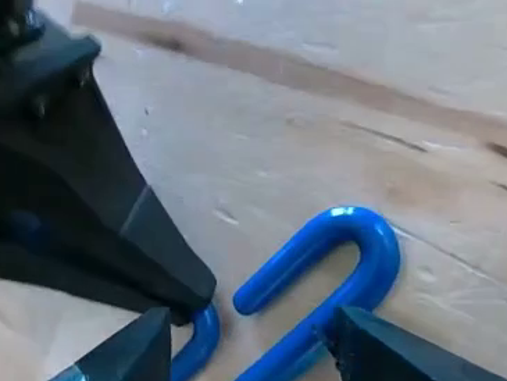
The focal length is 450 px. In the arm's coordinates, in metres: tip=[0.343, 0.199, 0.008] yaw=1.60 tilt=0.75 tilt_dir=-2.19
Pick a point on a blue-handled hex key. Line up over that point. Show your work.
Blue-handled hex key: at (346, 224)
Going straight down, the gripper lands at: (292, 317)
Error right in the image ≈ 0.017 m
Error up in the image ≈ 0.025 m
Image right, in the arm's axes = (cos(yaw), sin(yaw)) = (cos(1.60), sin(1.60)) = (-0.029, 1.000)
Image up, in the arm's axes = (-sin(yaw), cos(yaw)) = (-1.000, -0.029)
Move = error right × image right + error up × image up = 0.017 × (-0.029, 1.000) + 0.025 × (-1.000, -0.029) = (-0.025, 0.016) m
New position = tip + move = (0.343, 0.199) + (-0.025, 0.016) = (0.318, 0.215) m
Length of the move = √((-0.025)² + 0.016²) = 0.030 m
Lined up before moving (within 0.02 m)? 0.030 ≥ 0.02, so no
